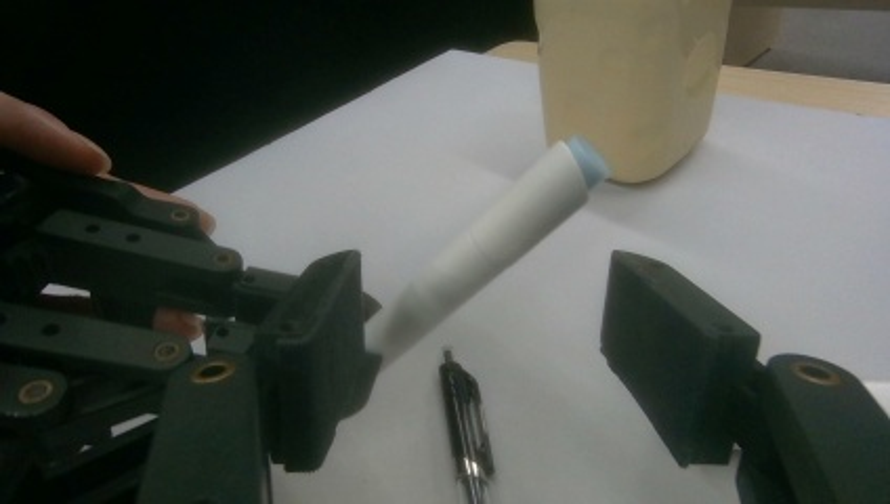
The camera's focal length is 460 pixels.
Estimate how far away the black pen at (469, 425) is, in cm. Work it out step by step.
True size ≈ 1.3 cm
Edges: (450, 429), (483, 423)
Size in pixels = √((483 − 450)² + (429 − 423)²) = 34 px
Distance = focal length × true size ÷ size in pixels = 460 × 1.3 ÷ 34 = 17.6 cm
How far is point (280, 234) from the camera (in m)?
0.323
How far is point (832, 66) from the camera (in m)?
1.676
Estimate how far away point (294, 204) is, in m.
0.348
